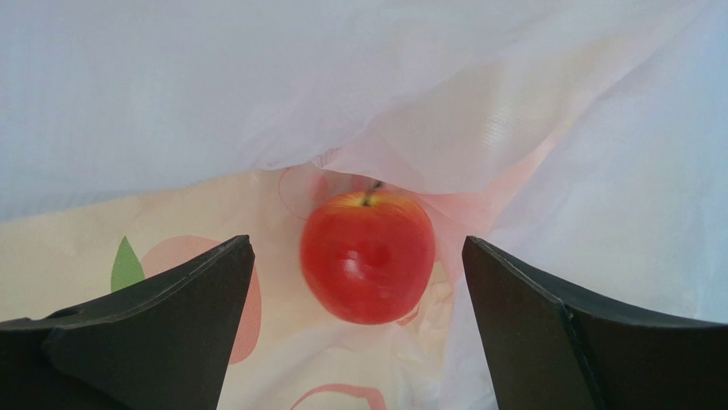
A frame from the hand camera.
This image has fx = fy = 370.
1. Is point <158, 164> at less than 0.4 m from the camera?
yes
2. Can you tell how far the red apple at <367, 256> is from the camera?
~0.19 m
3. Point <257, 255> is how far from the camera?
~0.25 m
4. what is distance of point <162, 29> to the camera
~0.21 m
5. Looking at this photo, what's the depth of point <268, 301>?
~0.25 m
